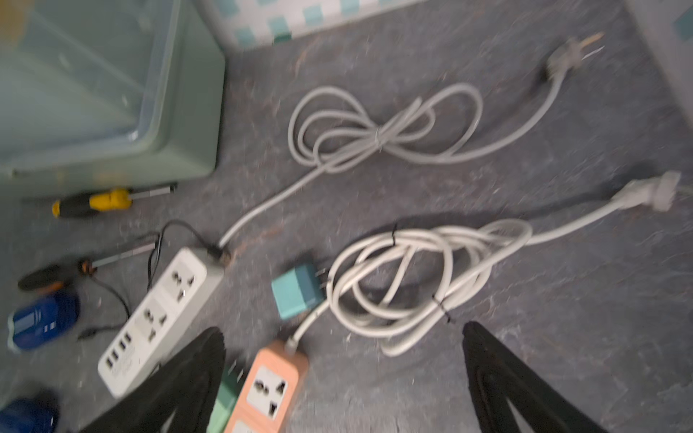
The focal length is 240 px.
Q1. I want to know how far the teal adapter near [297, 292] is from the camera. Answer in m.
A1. 0.256 m

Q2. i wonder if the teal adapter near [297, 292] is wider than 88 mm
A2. Nope

